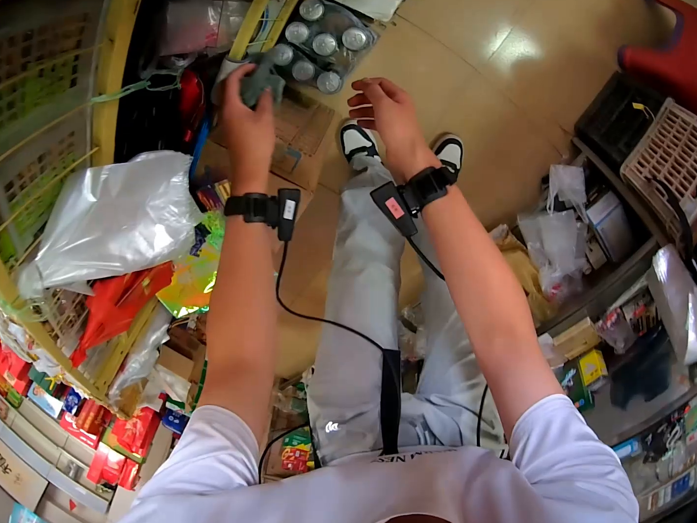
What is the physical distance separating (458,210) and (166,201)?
0.337m

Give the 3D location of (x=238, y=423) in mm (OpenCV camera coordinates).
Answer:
(-102, 162, 250)

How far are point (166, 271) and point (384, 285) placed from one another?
1.638ft

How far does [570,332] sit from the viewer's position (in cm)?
63.7

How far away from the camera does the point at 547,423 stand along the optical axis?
0.198 m

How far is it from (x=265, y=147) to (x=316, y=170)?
0.747ft

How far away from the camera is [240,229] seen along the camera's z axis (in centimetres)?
34.0

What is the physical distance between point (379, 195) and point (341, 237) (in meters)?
0.259

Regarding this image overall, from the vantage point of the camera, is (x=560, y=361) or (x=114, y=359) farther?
(x=560, y=361)

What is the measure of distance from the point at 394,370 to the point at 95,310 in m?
0.492

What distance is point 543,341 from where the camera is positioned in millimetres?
682

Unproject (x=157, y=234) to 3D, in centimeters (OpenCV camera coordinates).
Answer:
(-22.2, -2.9, 30.0)

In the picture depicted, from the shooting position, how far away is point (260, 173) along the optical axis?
0.345 metres

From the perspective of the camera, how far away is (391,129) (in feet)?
1.067

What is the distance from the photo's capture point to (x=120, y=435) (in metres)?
1.666

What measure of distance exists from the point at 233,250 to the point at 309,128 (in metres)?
0.407

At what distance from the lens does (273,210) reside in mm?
369

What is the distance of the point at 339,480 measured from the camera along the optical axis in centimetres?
23.0

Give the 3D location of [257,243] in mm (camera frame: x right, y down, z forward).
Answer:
(-109, -21, 350)
